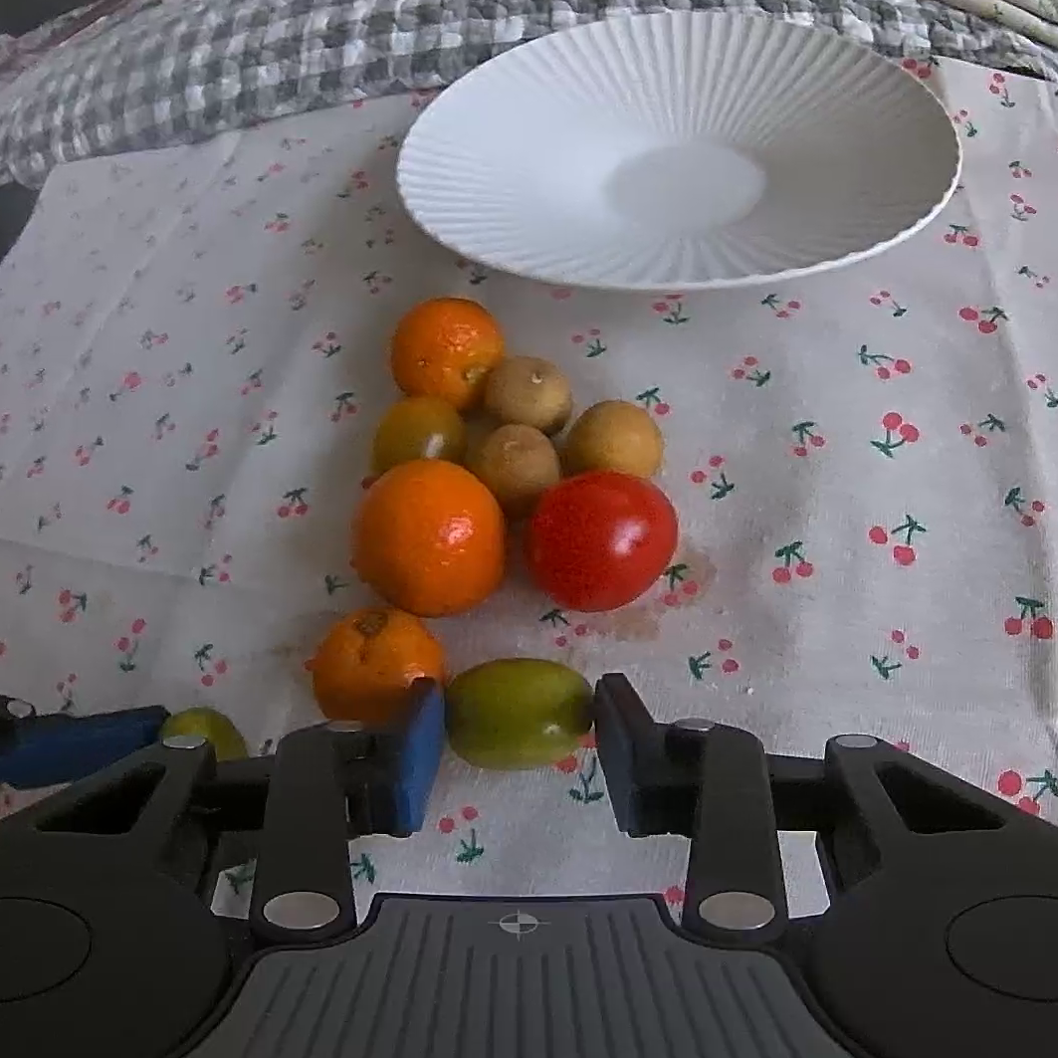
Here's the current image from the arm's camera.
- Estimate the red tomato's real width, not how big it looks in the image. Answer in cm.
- 3.7 cm
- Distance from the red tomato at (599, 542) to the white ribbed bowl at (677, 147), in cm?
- 20.8 cm
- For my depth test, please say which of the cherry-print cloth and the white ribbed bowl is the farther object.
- the white ribbed bowl
